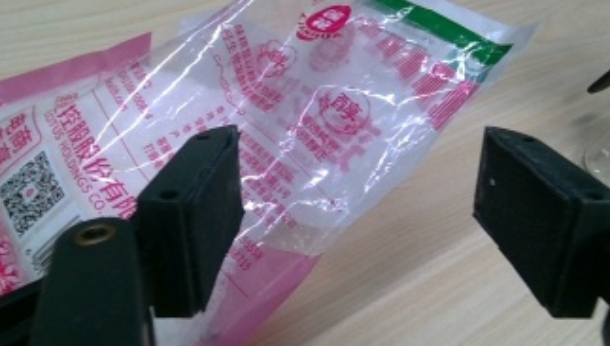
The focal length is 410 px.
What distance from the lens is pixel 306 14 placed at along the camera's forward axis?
0.19 metres

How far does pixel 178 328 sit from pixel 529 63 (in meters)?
0.29

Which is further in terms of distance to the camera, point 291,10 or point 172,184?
point 291,10

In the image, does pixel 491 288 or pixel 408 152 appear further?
pixel 491 288

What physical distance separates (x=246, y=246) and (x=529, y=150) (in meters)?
0.09

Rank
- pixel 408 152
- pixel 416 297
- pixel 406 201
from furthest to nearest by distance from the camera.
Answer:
1. pixel 406 201
2. pixel 416 297
3. pixel 408 152

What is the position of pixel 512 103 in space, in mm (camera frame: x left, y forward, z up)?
(-137, 259, 46)

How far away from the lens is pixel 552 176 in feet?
0.25

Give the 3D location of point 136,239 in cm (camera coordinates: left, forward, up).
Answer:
(2.8, 7.0, -1.1)

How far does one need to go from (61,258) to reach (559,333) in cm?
19.9

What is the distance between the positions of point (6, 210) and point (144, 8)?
157 millimetres

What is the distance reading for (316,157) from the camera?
15.3 centimetres

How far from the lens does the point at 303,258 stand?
0.14 m

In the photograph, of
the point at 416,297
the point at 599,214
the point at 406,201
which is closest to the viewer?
the point at 599,214

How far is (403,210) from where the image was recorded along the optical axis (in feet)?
0.66

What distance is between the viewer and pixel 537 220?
0.256 ft

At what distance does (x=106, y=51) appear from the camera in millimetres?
185

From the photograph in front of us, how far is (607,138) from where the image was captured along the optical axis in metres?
0.23

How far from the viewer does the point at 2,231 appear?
149 mm

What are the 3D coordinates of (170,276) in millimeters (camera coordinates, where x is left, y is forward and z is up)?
(23, 74, -18)

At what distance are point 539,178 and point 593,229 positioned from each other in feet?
0.04

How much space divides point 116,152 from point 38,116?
0.118 ft

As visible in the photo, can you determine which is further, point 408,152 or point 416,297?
point 416,297
